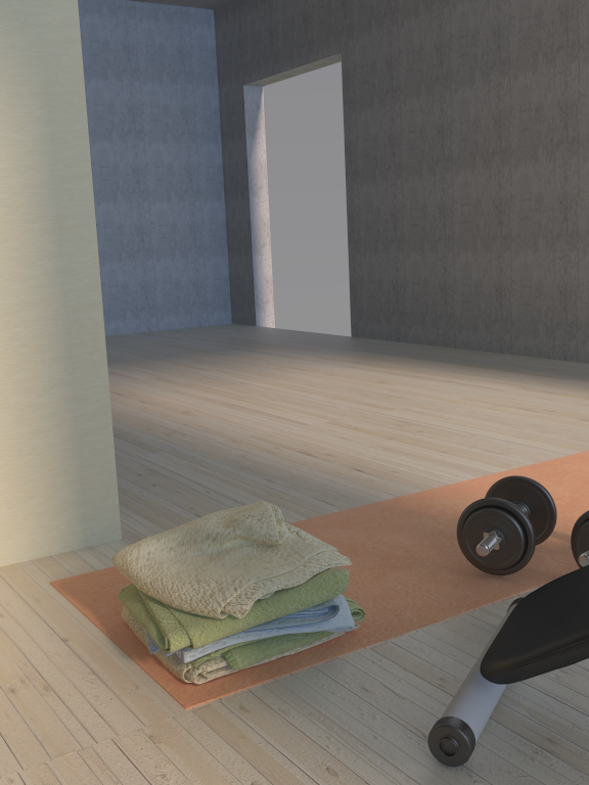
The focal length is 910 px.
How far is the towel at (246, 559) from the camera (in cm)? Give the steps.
Edge pixels: (114, 556), (350, 562)
True size ≈ 45.8 cm
Size in pixels = √((350 − 114)² + (562 − 556)²) = 236 px
Distance from the camera = focal length × true size ÷ size in pixels = 910 × 45.8 ÷ 236 = 176.6 cm
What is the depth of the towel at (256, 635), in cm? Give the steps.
Edge pixels: (122, 612), (365, 617)
True size ≈ 48.1 cm
Size in pixels = √((365 − 122)² + (617 − 612)²) = 243 px
Distance from the camera = focal length × true size ÷ size in pixels = 910 × 48.1 ÷ 243 = 180.1 cm
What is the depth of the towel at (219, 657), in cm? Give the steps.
Edge pixels: (121, 613), (342, 635)
True size ≈ 44.0 cm
Size in pixels = √((342 − 121)² + (635 − 613)²) = 222 px
Distance from the camera = focal length × true size ÷ size in pixels = 910 × 44.0 ÷ 222 = 180.4 cm
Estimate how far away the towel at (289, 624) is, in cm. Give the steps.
Edge pixels: (183, 662), (349, 608)
True size ≈ 34.0 cm
Size in pixels = √((349 − 183)² + (662 − 608)²) = 175 px
Distance from the camera = focal length × true size ÷ size in pixels = 910 × 34.0 ÷ 175 = 176.8 cm
